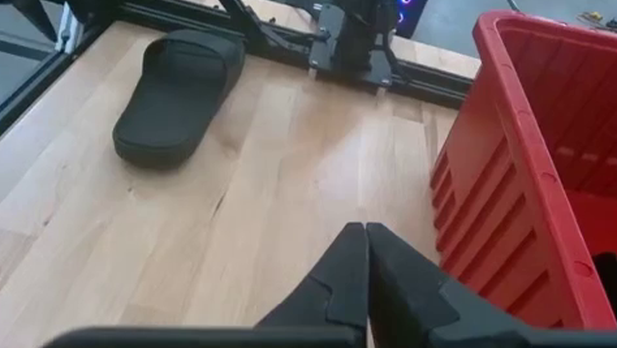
**Question:** How much distance separates the camera from the spot at (x=27, y=112)?
Options: 707 millimetres | 474 millimetres
**Answer:** 474 millimetres

**Question:** The spot at (x=184, y=95) — depth?
Options: 927 millimetres | 496 millimetres | 265 millimetres | 142 millimetres
**Answer:** 496 millimetres

**Question:** Say the depth of the spot at (x=257, y=44).
Options: 262 millimetres | 636 millimetres | 408 millimetres | 992 millimetres
**Answer:** 636 millimetres

**Question:** Give the range difference of the spot at (x=289, y=55) relative to the spot at (x=35, y=230).
Options: 261 millimetres | 168 millimetres
**Answer:** 261 millimetres

**Question:** Give me the direct distance from the spot at (x=27, y=112) to the spot at (x=257, y=44).
Options: 309 millimetres | 209 millimetres
**Answer:** 309 millimetres

**Question:** what depth is the spot at (x=176, y=318) at
Options: 1172 millimetres | 350 millimetres | 2146 millimetres | 640 millimetres
**Answer:** 350 millimetres

**Question:** How far away does the spot at (x=467, y=168) sit from the point where this was shot?
Options: 280 millimetres | 410 millimetres
**Answer:** 410 millimetres

